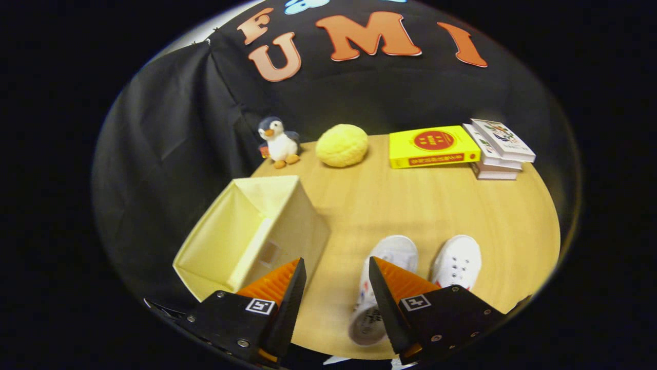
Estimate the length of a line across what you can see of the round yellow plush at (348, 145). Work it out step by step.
Physical span ≈ 15.7 cm
Edges: (316, 145), (367, 145)
Span in the image = 367 − 316 = 51 px
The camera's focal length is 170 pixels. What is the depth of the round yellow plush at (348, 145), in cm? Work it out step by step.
Depth = focal length × physical span / span in the image = 170 × 15.7 / 51 = 52.3 cm
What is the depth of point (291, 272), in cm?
11.4
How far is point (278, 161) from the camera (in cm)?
64.2
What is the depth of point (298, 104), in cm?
74.9
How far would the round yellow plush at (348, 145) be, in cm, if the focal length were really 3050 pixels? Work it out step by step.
Depth = focal length × physical span / span in the image = 3050 × 15.7 / 51 = 938.9 cm
